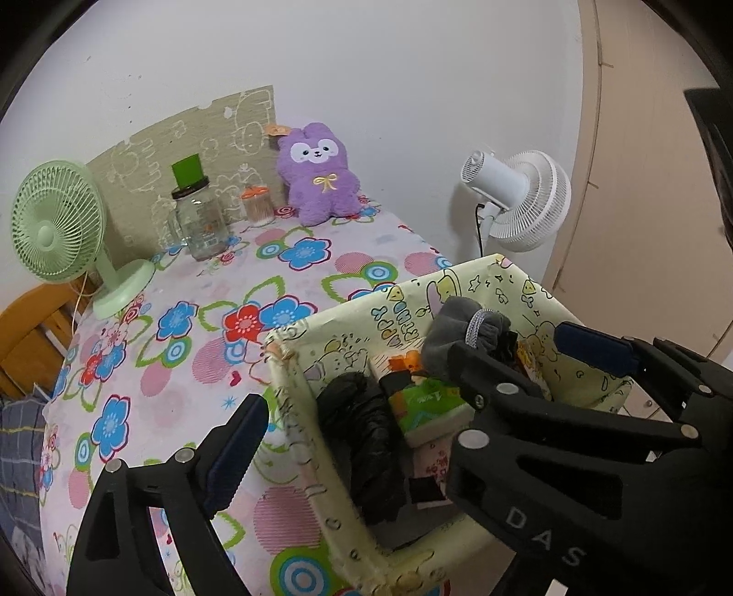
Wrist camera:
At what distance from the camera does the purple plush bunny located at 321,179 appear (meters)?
It's roughly 0.449 meters from the lens.
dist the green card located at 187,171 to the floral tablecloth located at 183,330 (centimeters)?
Just about 25.9 centimeters.
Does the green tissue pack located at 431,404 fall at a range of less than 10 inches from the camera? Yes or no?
Yes
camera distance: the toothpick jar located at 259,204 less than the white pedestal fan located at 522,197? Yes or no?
Yes
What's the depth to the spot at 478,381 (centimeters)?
Roughly 9.4 centimeters from the viewpoint.
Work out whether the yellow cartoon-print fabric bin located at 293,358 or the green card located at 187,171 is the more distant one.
The green card is further.
